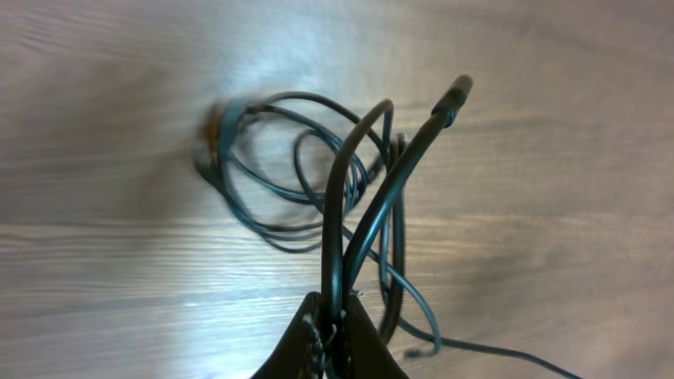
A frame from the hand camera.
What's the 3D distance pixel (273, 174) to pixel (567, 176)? 368 millimetres.
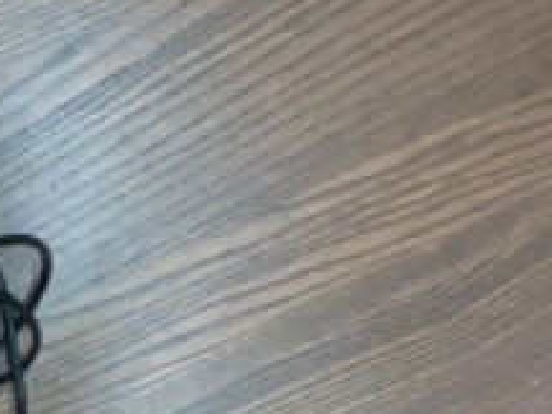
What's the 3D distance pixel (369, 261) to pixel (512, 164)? 96 millimetres.
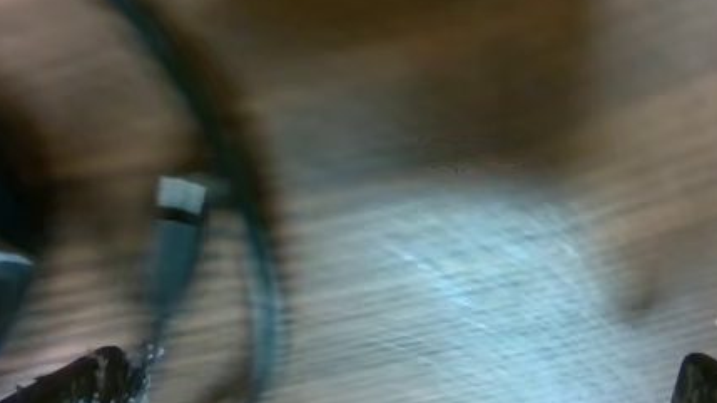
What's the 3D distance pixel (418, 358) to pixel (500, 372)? 19 millimetres.
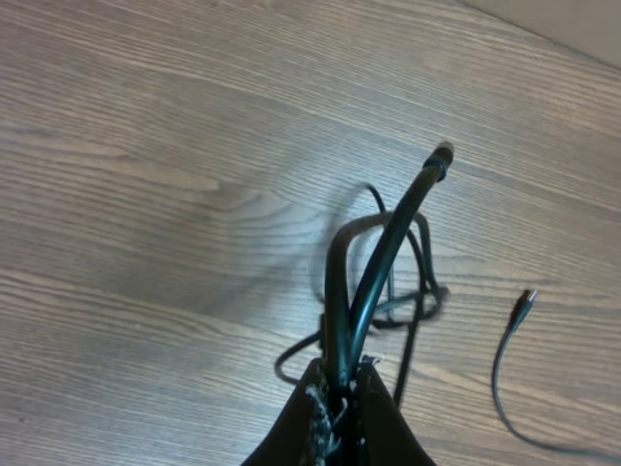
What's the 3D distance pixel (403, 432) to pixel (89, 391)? 403 millimetres.
